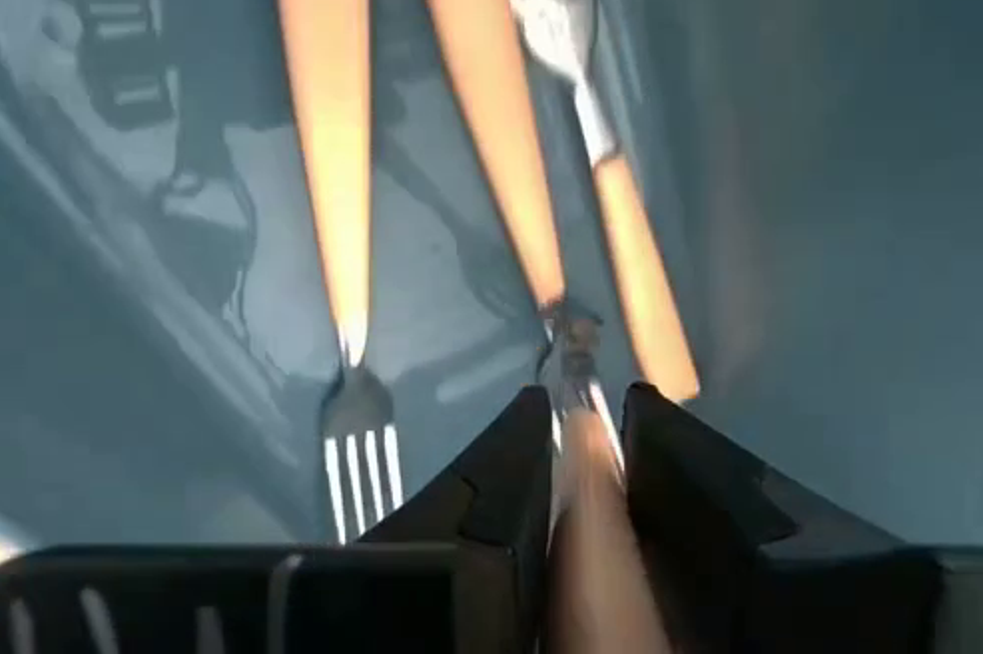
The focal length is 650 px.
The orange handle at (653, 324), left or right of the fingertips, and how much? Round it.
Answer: Looks like 3 centimeters right.
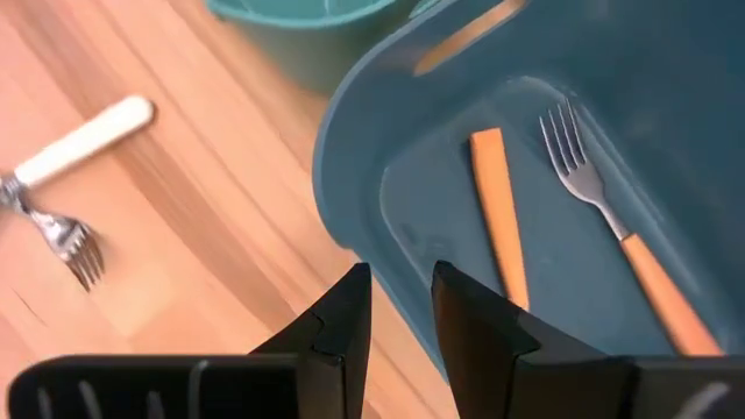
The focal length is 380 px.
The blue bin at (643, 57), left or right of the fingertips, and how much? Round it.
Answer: Looks like 13 centimeters right.
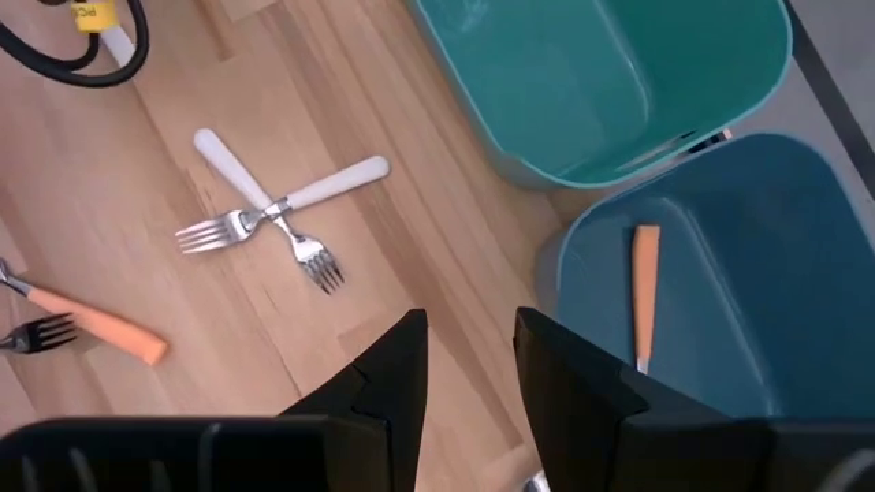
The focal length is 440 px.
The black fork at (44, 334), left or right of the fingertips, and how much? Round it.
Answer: Looks like 31 centimeters left.
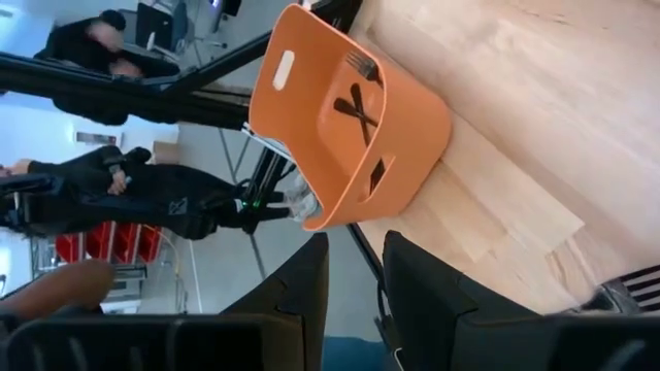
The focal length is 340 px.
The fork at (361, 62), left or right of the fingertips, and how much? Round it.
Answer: Looks like 4 centimeters right.
